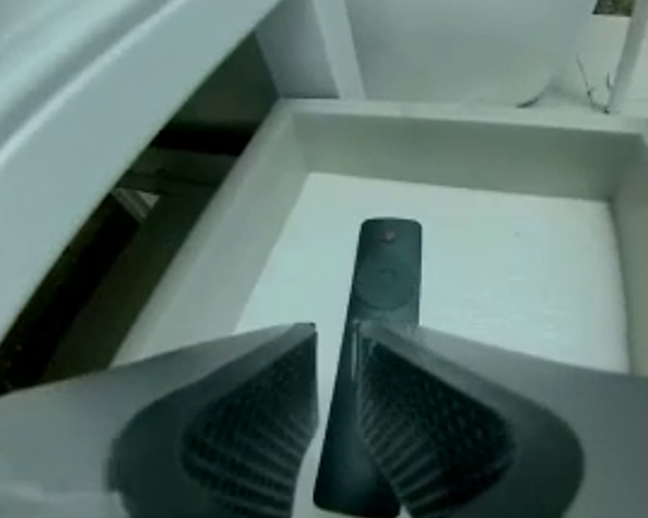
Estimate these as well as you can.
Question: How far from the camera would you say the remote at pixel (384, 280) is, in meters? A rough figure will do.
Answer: 0.20 meters

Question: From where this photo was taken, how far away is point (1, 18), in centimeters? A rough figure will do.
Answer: 5 centimeters

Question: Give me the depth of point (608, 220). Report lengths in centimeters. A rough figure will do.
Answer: 18 centimeters

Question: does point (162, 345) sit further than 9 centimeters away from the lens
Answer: Yes

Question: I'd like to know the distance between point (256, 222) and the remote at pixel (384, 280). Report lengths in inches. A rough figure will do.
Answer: 3 inches

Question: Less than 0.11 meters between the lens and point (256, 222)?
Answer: No

